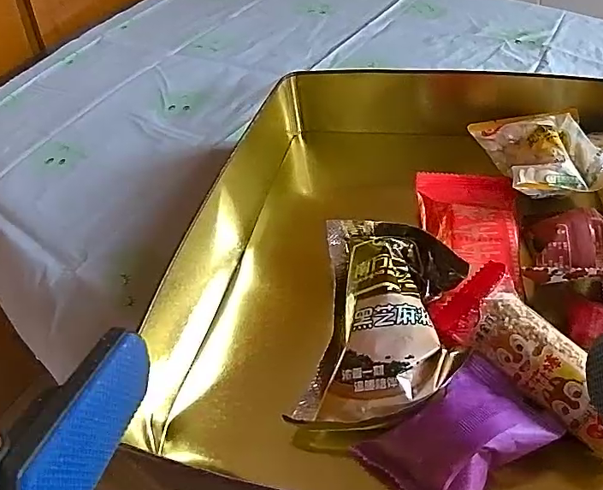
What is the direct line distance between point (x=276, y=439) and point (x=467, y=475)?
(A) 3.4 in (B) 6.6 in
(A) 3.4 in

What distance is point (x=491, y=196) from the camera at?
(A) 24.2 in (B) 11.4 in
(B) 11.4 in

What's the range from the camera to point (x=316, y=83)?
(A) 6.9 in (B) 13.9 in
(B) 13.9 in

Would point (x=32, y=206) be more than 20 in from the camera in this shot?
(A) Yes (B) No
(B) No

From where the camera sits, does point (x=276, y=439) lie nearer than point (x=419, y=129)?
(A) Yes (B) No
(A) Yes

depth of point (x=467, y=475)
(A) 3.9 in (B) 2.2 in (C) 6.8 in
(C) 6.8 in

Could you tell me how far apart point (x=491, y=196) and point (x=316, y=83) really are?
(A) 5.7 in (B) 1.4 in (C) 0.7 in (D) 2.8 in
(A) 5.7 in

